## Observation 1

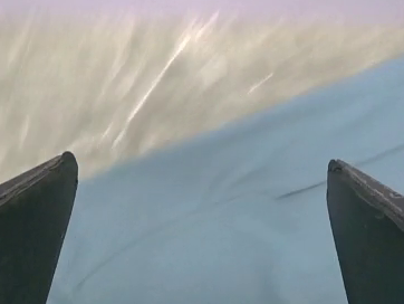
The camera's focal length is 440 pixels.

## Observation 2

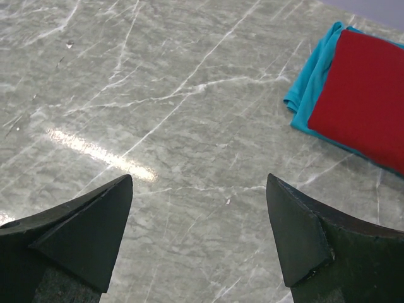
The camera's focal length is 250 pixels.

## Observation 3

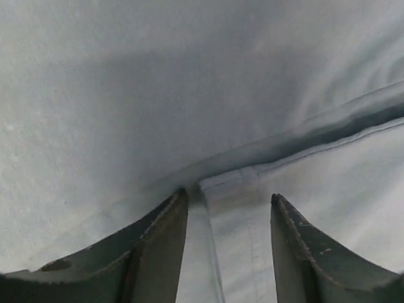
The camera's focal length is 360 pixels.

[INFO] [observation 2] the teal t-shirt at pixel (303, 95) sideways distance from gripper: 16 centimeters to the right
